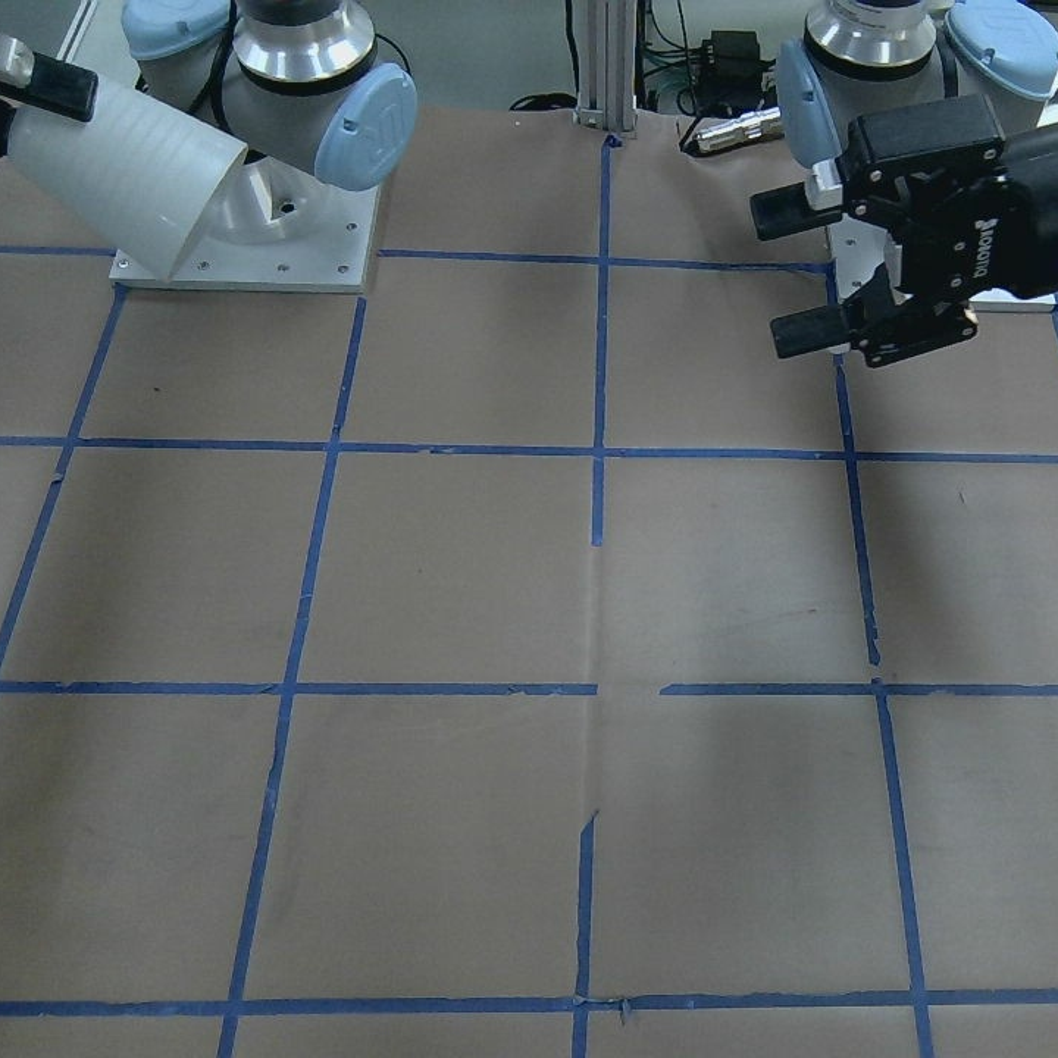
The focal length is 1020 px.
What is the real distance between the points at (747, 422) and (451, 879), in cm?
49.3
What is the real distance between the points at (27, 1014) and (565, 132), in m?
0.976
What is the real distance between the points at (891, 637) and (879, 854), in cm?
18.8
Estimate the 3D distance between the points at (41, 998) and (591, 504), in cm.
55.6
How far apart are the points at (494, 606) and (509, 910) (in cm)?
25.2
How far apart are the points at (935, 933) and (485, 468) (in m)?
0.550
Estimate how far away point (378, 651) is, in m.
0.861
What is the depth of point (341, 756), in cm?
81.8
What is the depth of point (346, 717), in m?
0.831
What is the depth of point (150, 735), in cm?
81.6
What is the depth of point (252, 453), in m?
0.949
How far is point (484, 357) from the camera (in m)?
1.023
